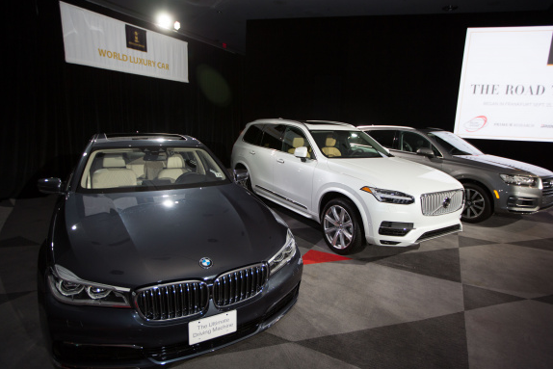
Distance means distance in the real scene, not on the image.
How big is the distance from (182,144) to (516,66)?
25.0 ft

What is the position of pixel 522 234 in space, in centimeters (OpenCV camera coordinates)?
(357, 73, 417)

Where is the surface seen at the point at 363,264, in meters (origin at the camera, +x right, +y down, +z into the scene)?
(0.94, 0.86, 3.12)

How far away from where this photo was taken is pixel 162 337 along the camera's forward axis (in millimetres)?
1453

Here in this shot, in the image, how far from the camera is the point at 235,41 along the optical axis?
1235cm

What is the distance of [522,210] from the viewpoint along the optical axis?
13.4 feet

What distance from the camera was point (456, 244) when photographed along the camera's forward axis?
3762 millimetres

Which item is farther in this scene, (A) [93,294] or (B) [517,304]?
(B) [517,304]

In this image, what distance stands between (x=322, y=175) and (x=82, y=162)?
2355mm

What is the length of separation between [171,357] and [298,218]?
3.21m

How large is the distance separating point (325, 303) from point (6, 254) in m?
3.31

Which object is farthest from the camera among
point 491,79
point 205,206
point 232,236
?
point 491,79

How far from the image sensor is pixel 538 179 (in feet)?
13.5

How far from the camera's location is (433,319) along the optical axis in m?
2.27

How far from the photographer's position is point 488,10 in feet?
25.7

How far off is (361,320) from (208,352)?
121cm

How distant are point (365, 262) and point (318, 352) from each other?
1453mm

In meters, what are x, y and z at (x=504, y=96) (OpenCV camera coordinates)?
(5.28, -2.03, 6.62)

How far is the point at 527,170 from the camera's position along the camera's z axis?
426cm

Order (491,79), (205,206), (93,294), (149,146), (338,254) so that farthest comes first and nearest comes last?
(491,79), (338,254), (149,146), (205,206), (93,294)

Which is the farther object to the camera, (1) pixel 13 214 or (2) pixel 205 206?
(1) pixel 13 214

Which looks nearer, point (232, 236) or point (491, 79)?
point (232, 236)

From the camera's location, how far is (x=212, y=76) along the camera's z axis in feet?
31.3
